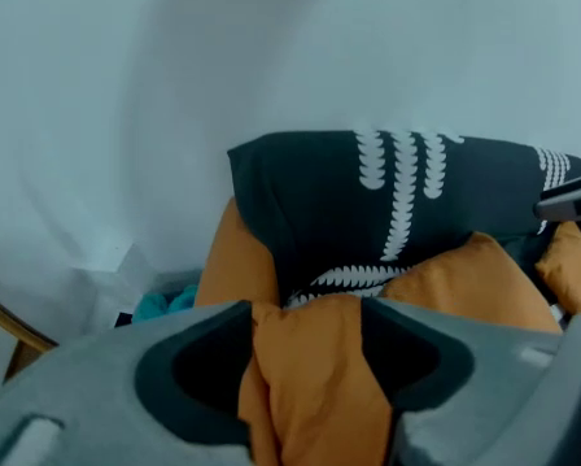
* **the surface at (280,338) observed depth:** 19.7 cm
* **distance from camera to the surface at (327,44):** 20.7 cm
* **the surface at (391,52) depth value:** 20.7 cm
* **viewer distance to the surface at (313,184):** 29.8 cm
* **Distance (the surface at (368,85), the surface at (313,184)):** 19.3 cm
* **the surface at (406,62) z distance from camera:** 21.5 cm
* **3D distance between the surface at (406,62) and the surface at (280,338):** 43.4 cm
* **the surface at (274,122) camera range:** 29.6 cm
